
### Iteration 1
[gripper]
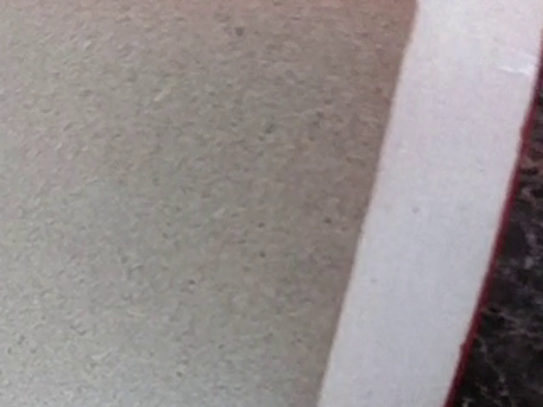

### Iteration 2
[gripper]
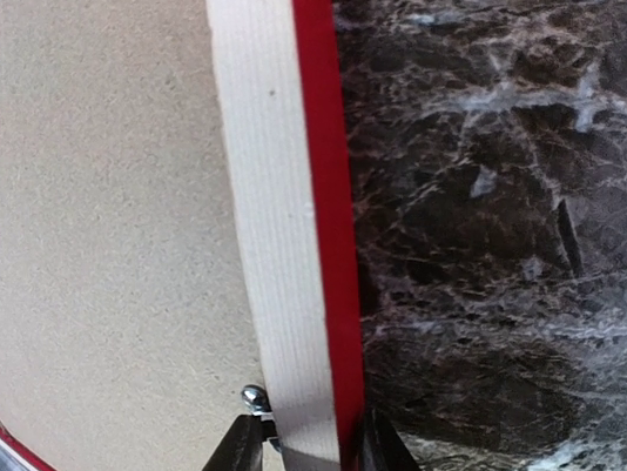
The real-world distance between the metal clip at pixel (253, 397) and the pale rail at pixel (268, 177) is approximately 6.6 cm.
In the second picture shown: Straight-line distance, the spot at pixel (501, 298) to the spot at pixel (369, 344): 3.3 cm.
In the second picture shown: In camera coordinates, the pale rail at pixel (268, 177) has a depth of 6.9 cm.
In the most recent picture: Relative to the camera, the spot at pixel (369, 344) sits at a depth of 9.2 cm.
